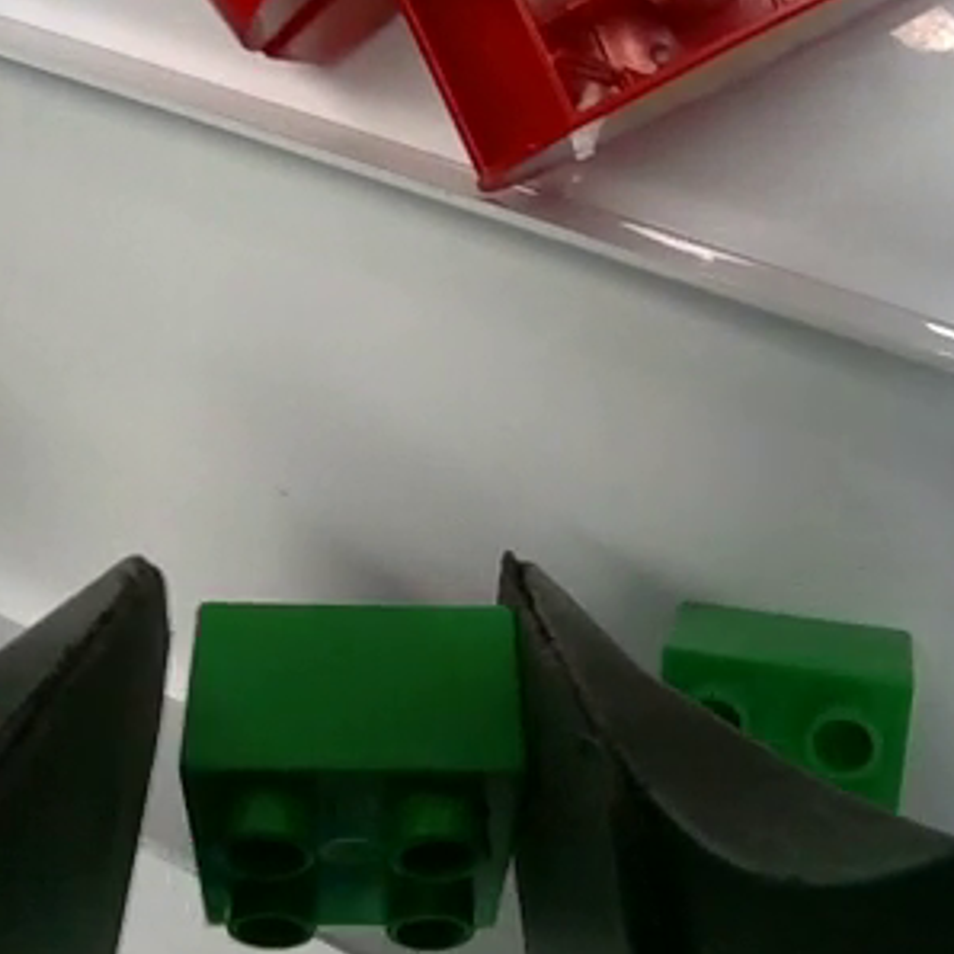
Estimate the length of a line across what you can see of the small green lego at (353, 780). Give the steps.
Real span ≈ 3.3 cm
Endpoints: (353, 606), (353, 923)
Apparent span = 923 - 606 = 317 px
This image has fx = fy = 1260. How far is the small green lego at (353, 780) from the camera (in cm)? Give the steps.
Distance = focal length * real span / apparent span = 1260 * 3.3 / 317 = 13.1 cm
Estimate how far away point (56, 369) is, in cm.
21.2
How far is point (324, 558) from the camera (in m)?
0.202
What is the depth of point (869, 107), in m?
0.158
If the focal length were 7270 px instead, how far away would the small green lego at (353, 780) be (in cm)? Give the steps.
Distance = focal length * real span / apparent span = 7270 * 3.3 / 317 = 75.7 cm
